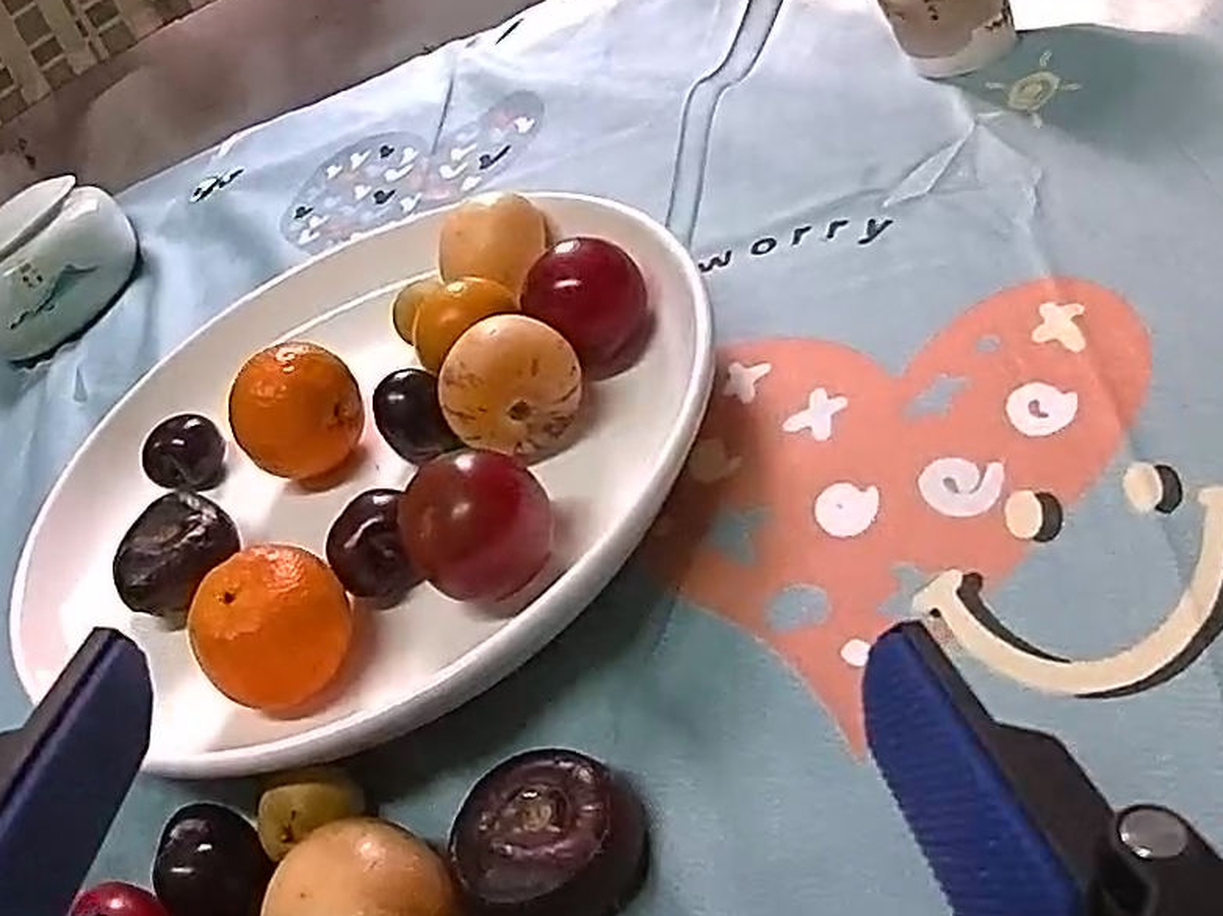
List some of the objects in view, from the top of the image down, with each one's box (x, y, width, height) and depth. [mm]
1. yellow round fruit: [438, 193, 112, 103]; 347 mm
2. white oval plate: [9, 194, 705, 584]; 246 mm
3. yellow round fruit: [412, 277, 105, 97]; 316 mm
4. yellow round fruit: [437, 313, 146, 147]; 275 mm
5. dark purple fruit: [371, 366, 93, 101]; 298 mm
6. dark purple fruit: [141, 413, 86, 77]; 348 mm
7. dark purple fruit: [326, 489, 92, 114]; 260 mm
8. dark purple fruit: [113, 490, 128, 127]; 294 mm

